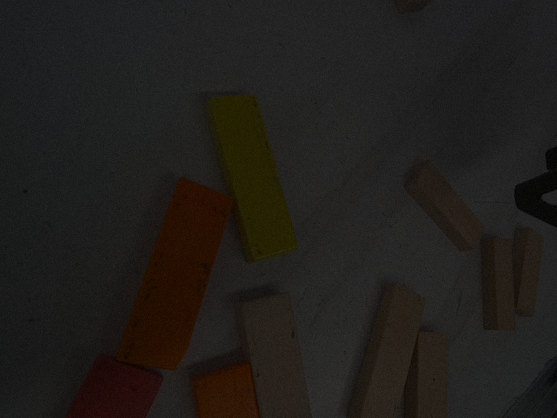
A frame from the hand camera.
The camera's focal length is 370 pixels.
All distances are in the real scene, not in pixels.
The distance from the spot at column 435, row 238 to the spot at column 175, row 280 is 19.8 cm.
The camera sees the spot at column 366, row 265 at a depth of 25.7 cm.
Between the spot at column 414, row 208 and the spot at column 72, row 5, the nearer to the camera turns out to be the spot at column 72, row 5.
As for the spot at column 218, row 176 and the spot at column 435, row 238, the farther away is the spot at column 435, row 238.
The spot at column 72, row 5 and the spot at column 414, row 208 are 23.4 cm apart.
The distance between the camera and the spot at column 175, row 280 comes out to 19.8 cm.
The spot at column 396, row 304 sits 24.2 cm from the camera.
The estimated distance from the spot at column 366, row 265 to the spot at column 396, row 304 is 3.2 cm.
